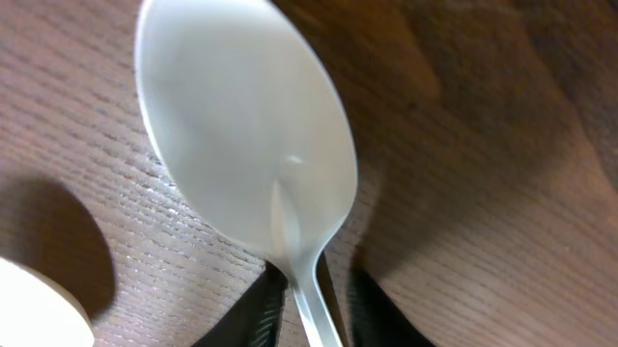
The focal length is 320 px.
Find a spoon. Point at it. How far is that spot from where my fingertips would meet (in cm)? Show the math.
Where the fingertips would meet: at (308, 285), depth ≈ 9.5 cm
Spoon: at (245, 120), depth ≈ 6.0 cm
Forward = object depth - fingertip depth = 6.0 - 9.5 = -3.5 cm
Right of the fingertips ≈ -1.2 cm
Down from the fingertips ≈ -4.4 cm
Straight-line distance = √(forward² + right² + down²) = √((-3.5)² + (-1.2)² + (-4.4)²) = 5.7 cm
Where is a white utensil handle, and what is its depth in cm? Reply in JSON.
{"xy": [319, 324], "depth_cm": 9.3}
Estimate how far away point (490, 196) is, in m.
0.080
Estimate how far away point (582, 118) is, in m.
0.070
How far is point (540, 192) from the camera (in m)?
0.080
